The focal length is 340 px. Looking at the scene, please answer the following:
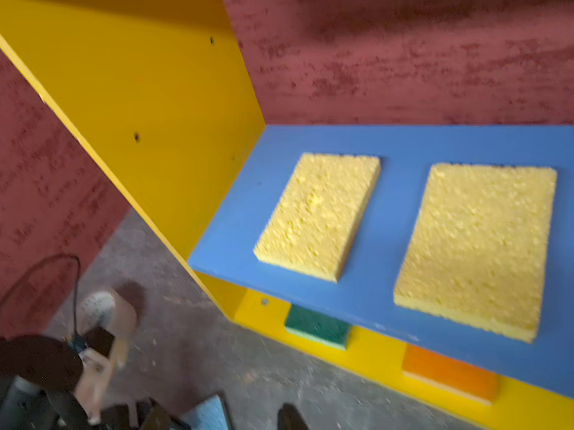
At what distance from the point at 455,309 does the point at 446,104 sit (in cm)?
32.4

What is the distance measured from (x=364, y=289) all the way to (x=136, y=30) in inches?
10.18

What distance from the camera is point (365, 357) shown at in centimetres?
37.7

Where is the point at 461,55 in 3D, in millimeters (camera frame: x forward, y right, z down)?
(438, 187, -166)

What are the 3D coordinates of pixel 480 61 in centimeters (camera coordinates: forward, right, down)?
(43.7, 20.6, -15.7)

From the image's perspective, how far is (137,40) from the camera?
25.6 cm

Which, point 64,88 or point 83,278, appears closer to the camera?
point 64,88

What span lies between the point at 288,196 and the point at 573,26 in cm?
30.5

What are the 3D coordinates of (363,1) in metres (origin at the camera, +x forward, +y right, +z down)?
(0.424, 0.081, -0.227)

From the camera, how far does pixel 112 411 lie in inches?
10.74

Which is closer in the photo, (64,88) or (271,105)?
(64,88)

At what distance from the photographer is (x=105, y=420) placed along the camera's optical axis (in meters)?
0.273

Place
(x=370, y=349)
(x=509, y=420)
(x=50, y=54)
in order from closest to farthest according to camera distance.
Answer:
(x=50, y=54)
(x=509, y=420)
(x=370, y=349)

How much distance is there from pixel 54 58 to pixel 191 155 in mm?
145

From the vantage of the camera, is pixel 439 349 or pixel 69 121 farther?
pixel 439 349

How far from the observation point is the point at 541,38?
0.403 meters

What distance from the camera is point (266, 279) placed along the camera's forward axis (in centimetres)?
30.4

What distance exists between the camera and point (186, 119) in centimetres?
31.5

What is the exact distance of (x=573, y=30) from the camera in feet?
1.283

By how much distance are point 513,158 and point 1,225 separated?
0.684 m

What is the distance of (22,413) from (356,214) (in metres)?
0.279

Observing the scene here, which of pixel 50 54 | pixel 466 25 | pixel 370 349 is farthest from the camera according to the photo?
pixel 466 25

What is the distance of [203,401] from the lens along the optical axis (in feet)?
1.288
